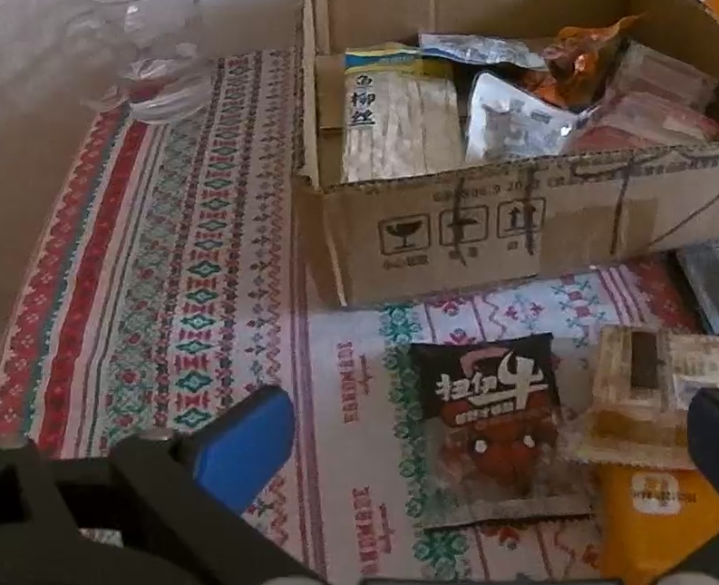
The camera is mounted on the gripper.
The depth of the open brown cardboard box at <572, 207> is 271 millimeters.
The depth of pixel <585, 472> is 223 millimeters.
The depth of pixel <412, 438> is 259 millimeters.
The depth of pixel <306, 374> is 285 millimeters.
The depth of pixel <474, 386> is 252 millimeters.
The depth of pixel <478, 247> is 283 millimeters.
